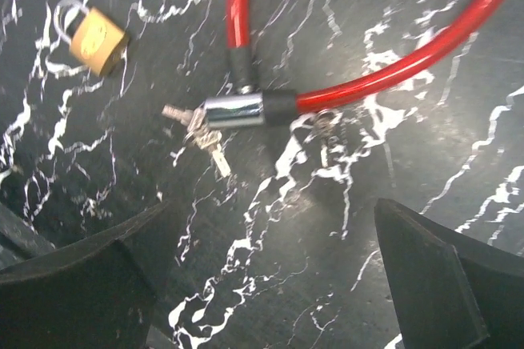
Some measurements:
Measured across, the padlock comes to 3.6 cm.
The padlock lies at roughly 24.3 cm from the camera.
